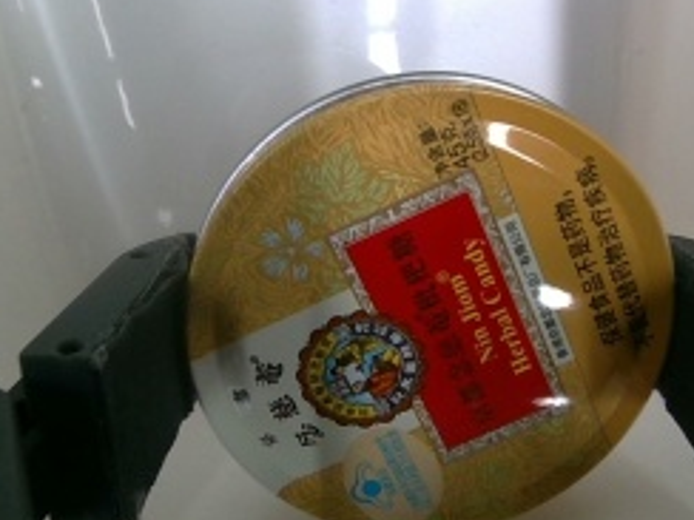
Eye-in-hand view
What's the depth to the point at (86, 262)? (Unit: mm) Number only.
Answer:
162
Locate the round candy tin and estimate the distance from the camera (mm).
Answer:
(430, 305), 73 mm
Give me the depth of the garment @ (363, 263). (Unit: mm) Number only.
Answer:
Garment not visible.
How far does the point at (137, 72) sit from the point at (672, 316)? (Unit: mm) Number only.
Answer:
124
